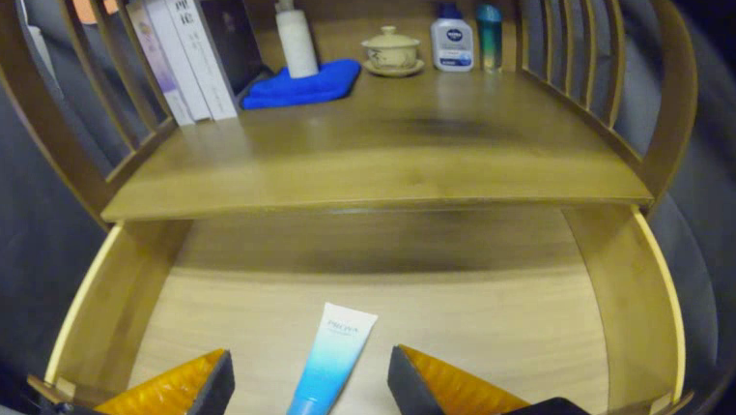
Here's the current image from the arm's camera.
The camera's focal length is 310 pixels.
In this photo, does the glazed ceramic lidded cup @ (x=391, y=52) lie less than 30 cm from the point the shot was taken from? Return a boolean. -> False
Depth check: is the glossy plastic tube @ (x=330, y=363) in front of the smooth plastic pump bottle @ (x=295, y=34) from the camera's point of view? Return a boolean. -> True
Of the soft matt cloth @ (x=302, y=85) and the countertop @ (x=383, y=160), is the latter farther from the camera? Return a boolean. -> False
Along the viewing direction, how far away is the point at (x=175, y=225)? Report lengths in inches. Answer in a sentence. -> The camera sees the point at (x=175, y=225) at a depth of 12.9 in.
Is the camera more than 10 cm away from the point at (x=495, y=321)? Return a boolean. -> True
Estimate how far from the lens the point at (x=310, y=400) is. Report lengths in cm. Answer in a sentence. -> From where the picture was taken, the point at (x=310, y=400) is about 18.4 cm away.
